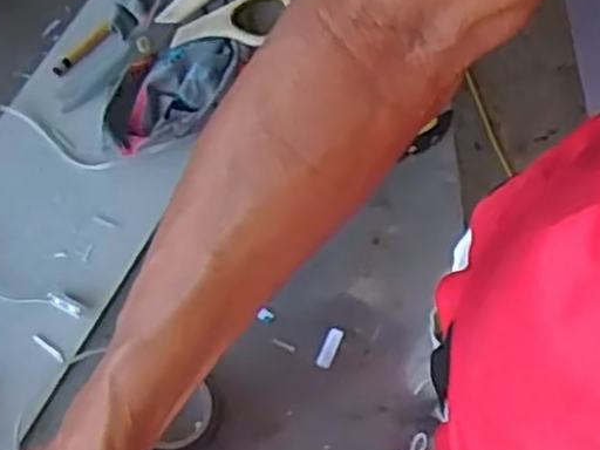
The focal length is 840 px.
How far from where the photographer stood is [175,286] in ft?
1.118

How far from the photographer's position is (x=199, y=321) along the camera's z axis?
0.348 meters

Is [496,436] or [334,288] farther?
[334,288]

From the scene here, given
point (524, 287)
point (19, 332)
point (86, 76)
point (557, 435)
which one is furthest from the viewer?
point (86, 76)

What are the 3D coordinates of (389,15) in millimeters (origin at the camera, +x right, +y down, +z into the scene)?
(32, -75, 302)

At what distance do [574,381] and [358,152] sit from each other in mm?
116

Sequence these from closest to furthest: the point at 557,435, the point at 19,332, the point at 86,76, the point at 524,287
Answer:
the point at 557,435 → the point at 524,287 → the point at 19,332 → the point at 86,76

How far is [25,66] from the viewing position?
60.2cm

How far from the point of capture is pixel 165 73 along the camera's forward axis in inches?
22.43

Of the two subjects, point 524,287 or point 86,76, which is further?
point 86,76

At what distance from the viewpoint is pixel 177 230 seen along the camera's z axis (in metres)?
0.343

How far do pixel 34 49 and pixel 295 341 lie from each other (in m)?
0.289

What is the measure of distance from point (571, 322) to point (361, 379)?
0.228 metres

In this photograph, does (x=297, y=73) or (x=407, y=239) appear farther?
(x=407, y=239)

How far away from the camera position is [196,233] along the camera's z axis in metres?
0.336

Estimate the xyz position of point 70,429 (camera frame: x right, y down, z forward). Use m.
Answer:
(-0.101, 0.090, 0.364)

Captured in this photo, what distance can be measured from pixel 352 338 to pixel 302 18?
0.836ft

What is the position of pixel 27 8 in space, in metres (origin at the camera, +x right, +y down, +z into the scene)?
(-0.204, -0.161, 0.626)

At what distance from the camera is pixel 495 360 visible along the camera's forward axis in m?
0.337

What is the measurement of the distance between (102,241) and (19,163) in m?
0.080

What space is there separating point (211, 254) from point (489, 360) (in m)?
0.121

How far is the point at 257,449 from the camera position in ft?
1.595

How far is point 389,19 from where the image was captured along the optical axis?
0.991 feet
